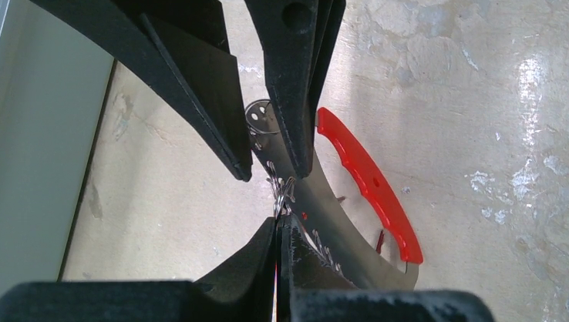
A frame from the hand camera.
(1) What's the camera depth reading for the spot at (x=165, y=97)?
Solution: 11.1 cm.
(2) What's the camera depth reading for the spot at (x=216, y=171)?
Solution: 27.5 cm.
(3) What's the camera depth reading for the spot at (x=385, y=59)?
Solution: 23.8 cm.
